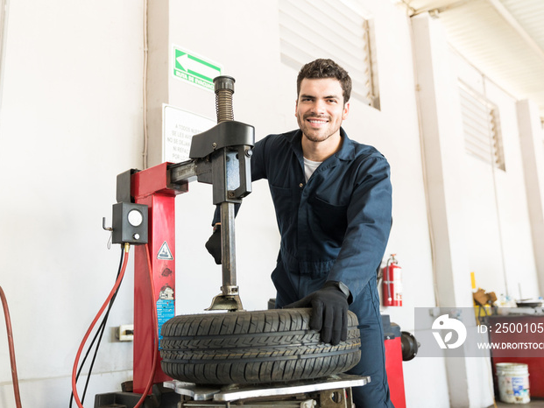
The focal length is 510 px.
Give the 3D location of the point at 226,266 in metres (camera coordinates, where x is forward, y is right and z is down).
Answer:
(1.26, -0.11, 0.15)

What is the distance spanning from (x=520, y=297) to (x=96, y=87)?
560 centimetres

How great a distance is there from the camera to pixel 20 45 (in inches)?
74.2

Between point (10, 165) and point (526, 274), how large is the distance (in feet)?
20.4

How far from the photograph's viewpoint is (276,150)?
184 centimetres

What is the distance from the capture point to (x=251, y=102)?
2667 millimetres

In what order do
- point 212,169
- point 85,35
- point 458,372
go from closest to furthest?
point 212,169 → point 85,35 → point 458,372

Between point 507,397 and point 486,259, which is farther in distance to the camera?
point 486,259

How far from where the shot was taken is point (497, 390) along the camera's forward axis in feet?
15.3

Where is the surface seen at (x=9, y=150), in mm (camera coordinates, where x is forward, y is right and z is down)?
(1786, -916, -188)

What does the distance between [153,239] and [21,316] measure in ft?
1.94

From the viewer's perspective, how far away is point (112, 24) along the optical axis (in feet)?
7.28

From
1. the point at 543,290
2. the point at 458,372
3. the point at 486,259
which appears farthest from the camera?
the point at 543,290

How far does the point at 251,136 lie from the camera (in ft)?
4.28

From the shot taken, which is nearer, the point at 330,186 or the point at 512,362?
the point at 330,186

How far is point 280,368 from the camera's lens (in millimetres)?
1072

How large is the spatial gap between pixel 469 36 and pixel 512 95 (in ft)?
6.84

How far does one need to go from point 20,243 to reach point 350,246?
45.6 inches

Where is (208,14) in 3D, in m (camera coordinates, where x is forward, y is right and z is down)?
(2.52, -0.32, -0.94)

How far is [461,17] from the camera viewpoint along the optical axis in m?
4.91

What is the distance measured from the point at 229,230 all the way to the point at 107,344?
987 mm

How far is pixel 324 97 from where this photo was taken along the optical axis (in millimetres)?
1705

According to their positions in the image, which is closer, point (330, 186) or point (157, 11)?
point (330, 186)
